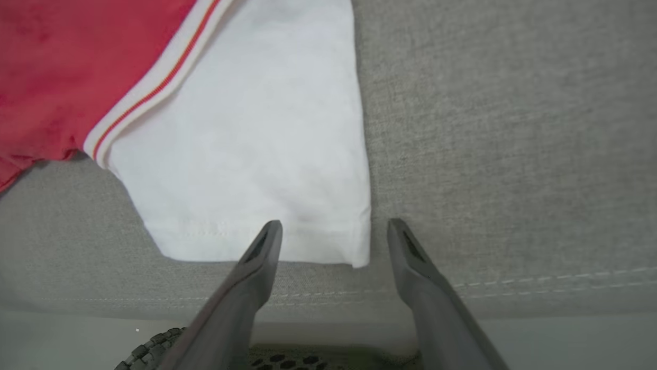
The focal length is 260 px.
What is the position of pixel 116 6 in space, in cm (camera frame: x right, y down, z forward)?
(-10.5, -8.9, 13.1)

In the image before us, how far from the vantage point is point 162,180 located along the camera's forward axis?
14.6 cm

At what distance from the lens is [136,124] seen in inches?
5.79

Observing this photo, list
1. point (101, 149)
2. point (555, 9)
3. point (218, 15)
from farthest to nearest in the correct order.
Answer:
point (101, 149)
point (218, 15)
point (555, 9)

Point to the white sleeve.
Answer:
[247, 151]

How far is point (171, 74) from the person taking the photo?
0.127 m

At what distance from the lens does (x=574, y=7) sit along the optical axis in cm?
7.9

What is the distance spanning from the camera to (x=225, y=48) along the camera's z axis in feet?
0.386

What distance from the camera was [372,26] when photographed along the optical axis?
99mm

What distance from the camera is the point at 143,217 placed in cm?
15.3

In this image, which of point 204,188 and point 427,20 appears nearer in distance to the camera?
point 427,20

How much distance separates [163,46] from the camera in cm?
12.4

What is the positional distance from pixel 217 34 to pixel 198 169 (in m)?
0.064

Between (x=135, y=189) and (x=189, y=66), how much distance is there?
0.264 ft

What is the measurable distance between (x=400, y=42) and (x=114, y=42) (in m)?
0.141

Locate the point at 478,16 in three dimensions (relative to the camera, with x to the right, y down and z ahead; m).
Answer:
(0.050, -0.056, 0.088)

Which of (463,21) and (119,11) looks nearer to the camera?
(463,21)
